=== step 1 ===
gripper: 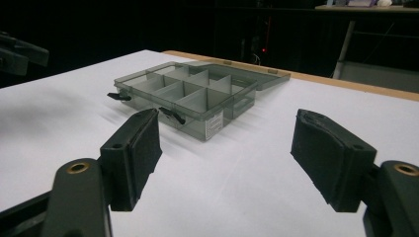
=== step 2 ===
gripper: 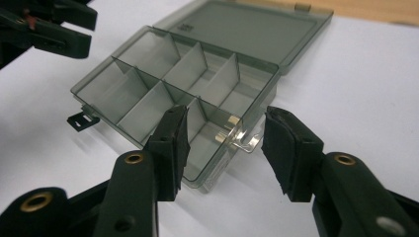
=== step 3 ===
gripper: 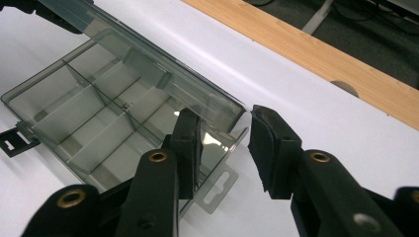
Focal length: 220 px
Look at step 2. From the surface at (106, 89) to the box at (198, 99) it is one hundred thirty-seven millimetres.
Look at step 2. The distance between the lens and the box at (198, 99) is one hundred ninety-seven millimetres.
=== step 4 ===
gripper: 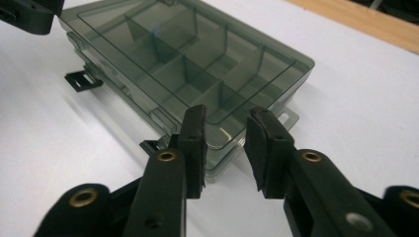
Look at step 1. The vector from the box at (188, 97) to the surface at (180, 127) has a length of forty-one millimetres.
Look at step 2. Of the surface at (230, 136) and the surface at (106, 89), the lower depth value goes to the surface at (230, 136).
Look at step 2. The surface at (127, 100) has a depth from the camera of two hundred fifty-eight millimetres.
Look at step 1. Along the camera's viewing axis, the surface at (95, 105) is three hundred sixty-nine millimetres out.
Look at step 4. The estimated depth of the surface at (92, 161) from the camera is one hundred ninety-four millimetres.
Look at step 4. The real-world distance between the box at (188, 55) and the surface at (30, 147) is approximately one hundred seventy-five millimetres.
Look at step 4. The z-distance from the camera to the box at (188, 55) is two hundred nine millimetres.
